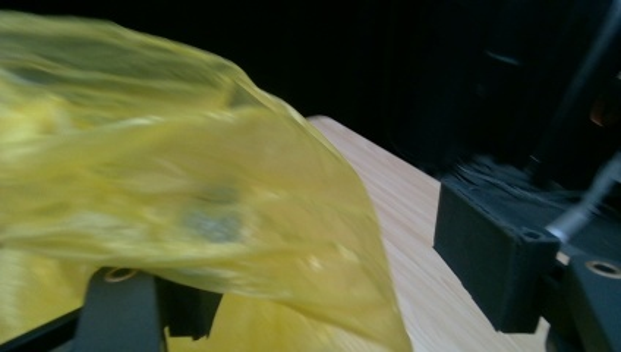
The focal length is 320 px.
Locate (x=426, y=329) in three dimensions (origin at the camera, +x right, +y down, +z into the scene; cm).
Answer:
(11.3, 14.8, 30.5)

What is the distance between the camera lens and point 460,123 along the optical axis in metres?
1.535

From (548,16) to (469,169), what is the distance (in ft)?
2.825

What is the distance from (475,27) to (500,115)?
2.272 feet

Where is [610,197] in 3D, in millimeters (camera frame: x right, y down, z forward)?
(1566, 112, 1651)

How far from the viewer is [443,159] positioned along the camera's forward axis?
64.85 inches

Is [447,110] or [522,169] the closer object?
[447,110]

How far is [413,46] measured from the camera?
4.645 ft

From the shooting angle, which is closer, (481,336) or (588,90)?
(481,336)

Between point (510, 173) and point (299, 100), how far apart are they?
1380mm

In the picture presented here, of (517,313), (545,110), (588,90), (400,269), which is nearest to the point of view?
(517,313)

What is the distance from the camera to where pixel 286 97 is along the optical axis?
57.52 inches

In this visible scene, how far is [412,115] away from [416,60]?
0.853 feet

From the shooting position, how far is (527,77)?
166.2cm

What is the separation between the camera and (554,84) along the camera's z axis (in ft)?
5.478

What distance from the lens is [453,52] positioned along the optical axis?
136.7cm

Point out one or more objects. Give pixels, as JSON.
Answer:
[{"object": "yellow film", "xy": [220, 220]}]

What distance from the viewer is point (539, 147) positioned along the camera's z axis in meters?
1.836
